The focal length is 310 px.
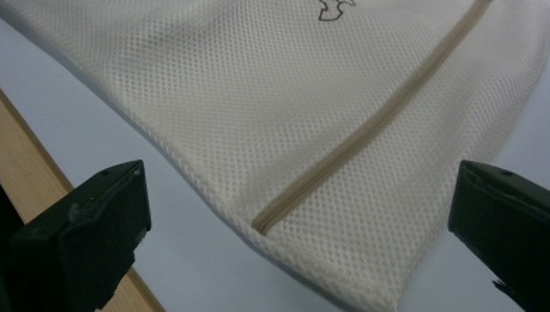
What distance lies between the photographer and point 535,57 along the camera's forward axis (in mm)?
262

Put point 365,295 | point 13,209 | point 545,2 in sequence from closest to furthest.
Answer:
point 365,295
point 13,209
point 545,2

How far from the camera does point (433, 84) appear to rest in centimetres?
22.9

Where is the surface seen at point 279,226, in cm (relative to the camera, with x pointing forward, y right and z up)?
(16.3, 0.3, -3.7)

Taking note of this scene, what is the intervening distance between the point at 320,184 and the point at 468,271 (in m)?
0.09

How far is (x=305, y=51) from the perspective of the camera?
24.8 cm

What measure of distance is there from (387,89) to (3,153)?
0.858 feet

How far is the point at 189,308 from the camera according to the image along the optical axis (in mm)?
146

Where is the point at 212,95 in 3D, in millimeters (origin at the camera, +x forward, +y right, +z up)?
(218, -45, 43)

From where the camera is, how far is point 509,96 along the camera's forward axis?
23.1 centimetres

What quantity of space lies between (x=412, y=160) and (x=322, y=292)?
0.324 ft

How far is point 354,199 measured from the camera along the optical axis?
0.17 metres

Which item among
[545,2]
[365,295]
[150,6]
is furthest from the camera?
[545,2]

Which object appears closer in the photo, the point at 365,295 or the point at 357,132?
the point at 365,295

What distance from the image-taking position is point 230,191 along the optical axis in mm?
176

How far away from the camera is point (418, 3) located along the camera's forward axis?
290mm

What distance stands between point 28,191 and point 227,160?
12.2 cm

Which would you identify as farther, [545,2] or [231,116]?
[545,2]

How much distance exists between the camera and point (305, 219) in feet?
0.55

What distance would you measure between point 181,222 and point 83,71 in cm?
13.6

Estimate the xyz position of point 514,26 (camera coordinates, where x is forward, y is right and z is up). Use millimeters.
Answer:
(285, 223, 121)

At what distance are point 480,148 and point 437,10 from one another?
155 mm

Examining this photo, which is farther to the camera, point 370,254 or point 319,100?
point 319,100
